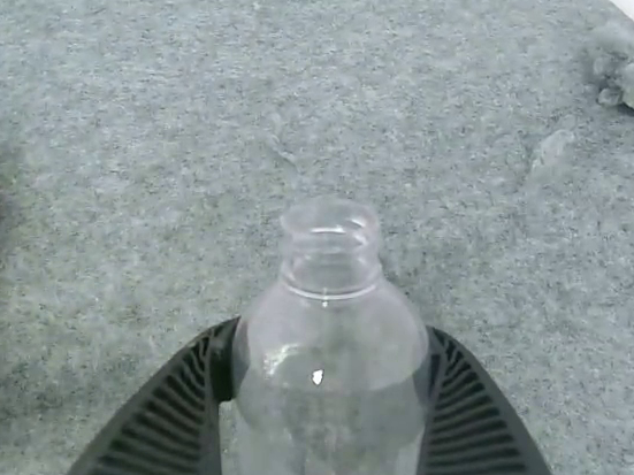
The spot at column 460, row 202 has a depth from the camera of 0.28 m.
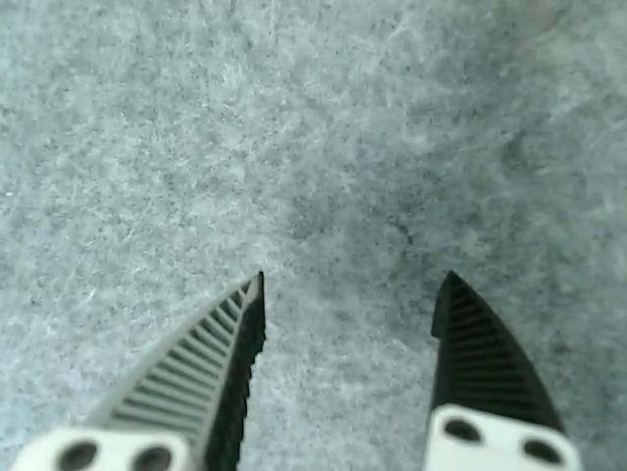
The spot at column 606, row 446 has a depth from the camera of 0.14 m.
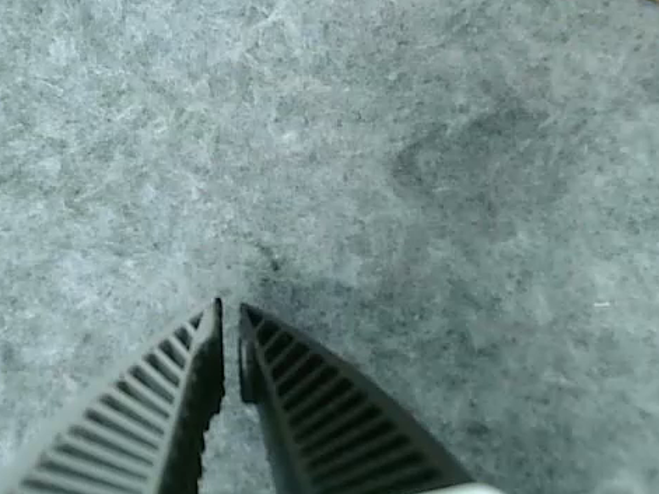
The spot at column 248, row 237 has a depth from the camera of 0.16 m.
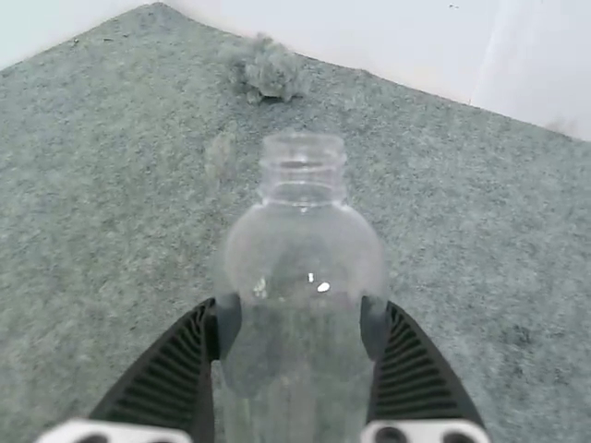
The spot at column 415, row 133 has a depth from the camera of 0.28 m.
